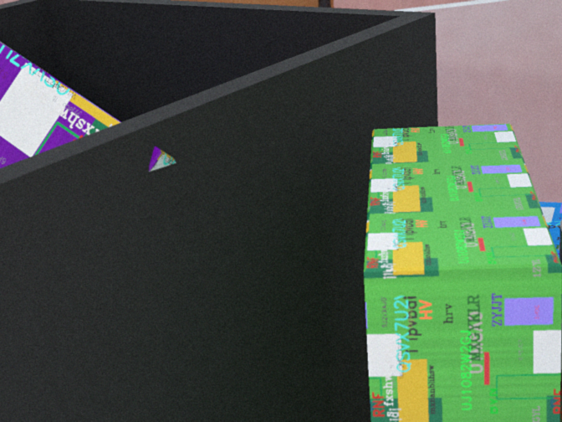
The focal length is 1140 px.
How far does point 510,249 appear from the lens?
335 millimetres

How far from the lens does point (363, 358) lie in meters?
0.53

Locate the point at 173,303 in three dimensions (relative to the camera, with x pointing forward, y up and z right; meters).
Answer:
(0.404, -0.033, -0.038)

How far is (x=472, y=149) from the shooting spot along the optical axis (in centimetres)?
43.1

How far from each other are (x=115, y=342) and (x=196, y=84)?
26.4cm

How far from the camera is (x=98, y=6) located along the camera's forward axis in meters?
0.64

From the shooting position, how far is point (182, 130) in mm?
395

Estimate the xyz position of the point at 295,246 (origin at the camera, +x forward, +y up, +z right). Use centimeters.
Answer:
(46.4, -1.4, 0.6)

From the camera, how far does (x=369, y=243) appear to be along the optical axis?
1.143 feet

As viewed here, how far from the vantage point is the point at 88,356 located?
371mm

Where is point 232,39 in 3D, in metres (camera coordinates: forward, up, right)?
(0.596, 0.089, -0.025)

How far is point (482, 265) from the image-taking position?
326 millimetres

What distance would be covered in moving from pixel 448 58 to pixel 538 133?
0.14m

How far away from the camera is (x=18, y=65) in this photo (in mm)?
409
